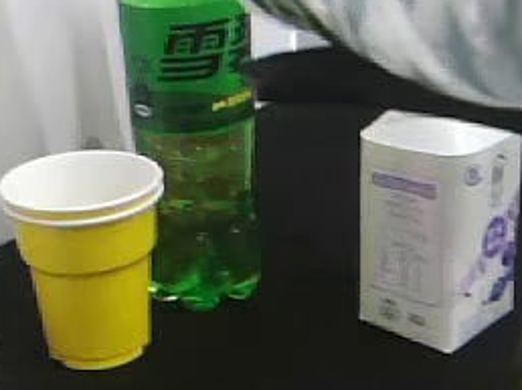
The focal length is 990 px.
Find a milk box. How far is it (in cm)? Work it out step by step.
Pixel: (440, 178)
Edges: (360, 229), (516, 236)
Span in the image = √((516 − 360)² + (236 − 229)²) = 156 px
Physical span ≈ 6.8 cm
Depth = focal length × physical span ÷ span in the image = 990 × 6.8 ÷ 156 = 43.2 cm
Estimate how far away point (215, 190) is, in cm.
47.6
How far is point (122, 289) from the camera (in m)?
0.44
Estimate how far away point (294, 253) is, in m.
0.54
